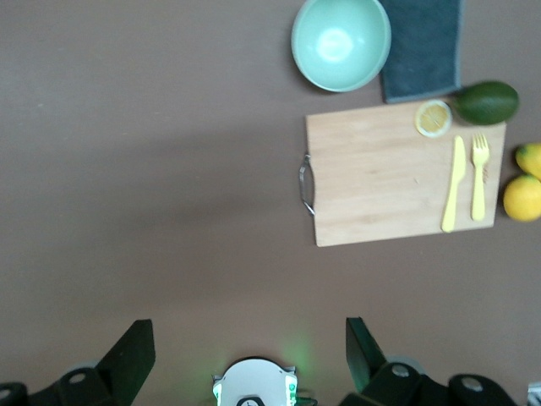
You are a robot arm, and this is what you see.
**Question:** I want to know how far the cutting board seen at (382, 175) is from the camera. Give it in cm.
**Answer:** 56.0 centimetres

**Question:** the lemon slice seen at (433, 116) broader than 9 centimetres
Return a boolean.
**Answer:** false

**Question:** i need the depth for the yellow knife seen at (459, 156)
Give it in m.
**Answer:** 0.550 metres

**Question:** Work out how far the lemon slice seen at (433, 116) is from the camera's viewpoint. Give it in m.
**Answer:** 0.526 metres

